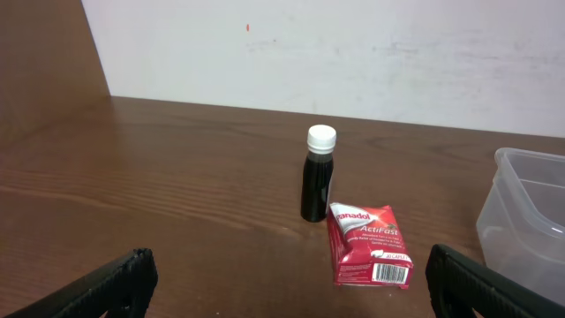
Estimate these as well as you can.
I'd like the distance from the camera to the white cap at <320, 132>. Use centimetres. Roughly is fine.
Relative to the camera, the white cap at <320, 132> sits at a depth of 30 centimetres.
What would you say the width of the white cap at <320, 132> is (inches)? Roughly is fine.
For the white cap at <320, 132>, the width is 1 inch.
